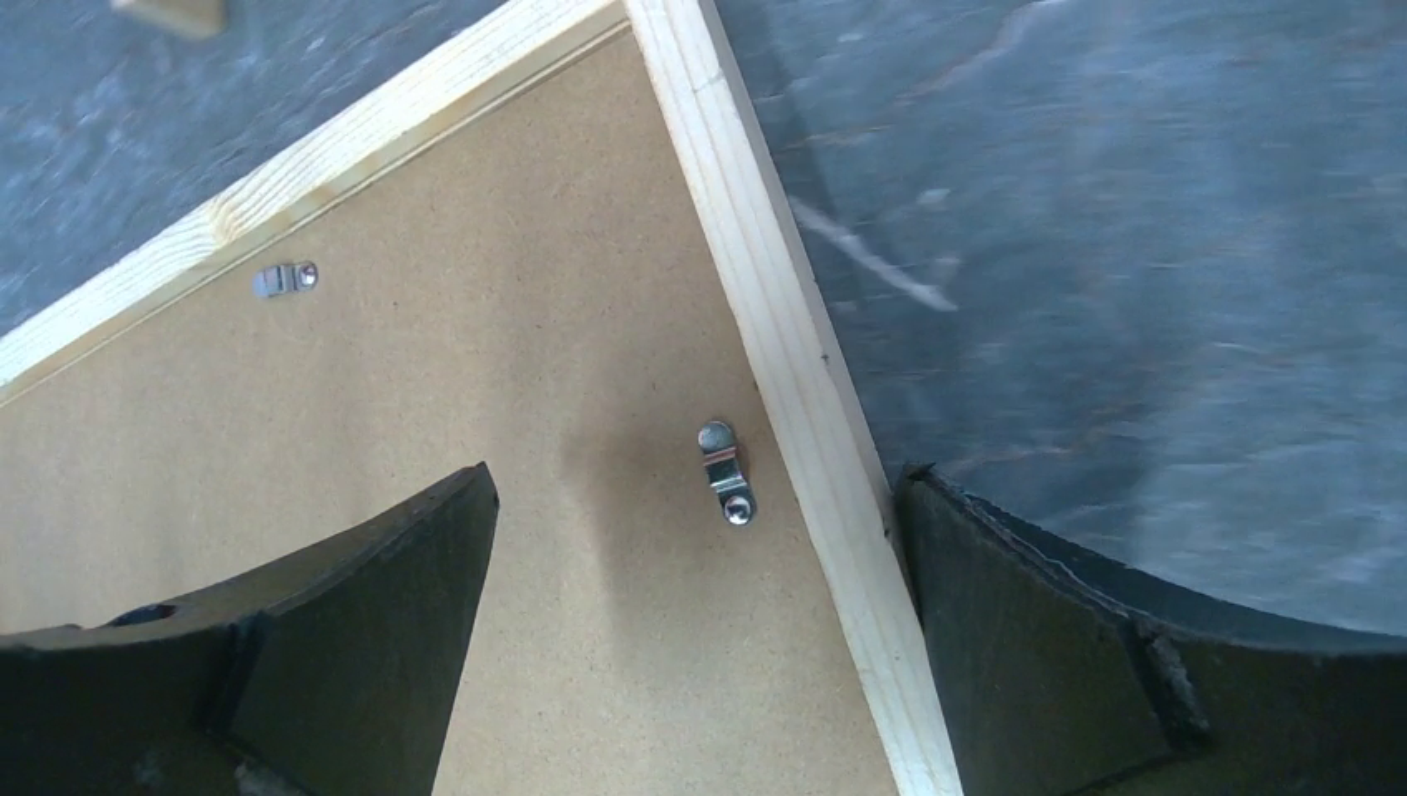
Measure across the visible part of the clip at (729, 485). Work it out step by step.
True size ≈ 2.4 cm
Opposite edges: (710, 420), (741, 525)
Apparent size = sqrt((741 - 710)^2 + (525 - 420)^2) = 109 px
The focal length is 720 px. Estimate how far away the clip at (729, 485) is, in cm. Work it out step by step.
Depth = focal length * true size / apparent size = 720 * 2.4 / 109 = 15.9 cm
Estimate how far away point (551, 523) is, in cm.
17.7
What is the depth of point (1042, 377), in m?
0.143
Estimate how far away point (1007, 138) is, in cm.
14.4
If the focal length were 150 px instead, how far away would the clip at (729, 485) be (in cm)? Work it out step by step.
Depth = focal length * true size / apparent size = 150 * 2.4 / 109 = 3.3 cm
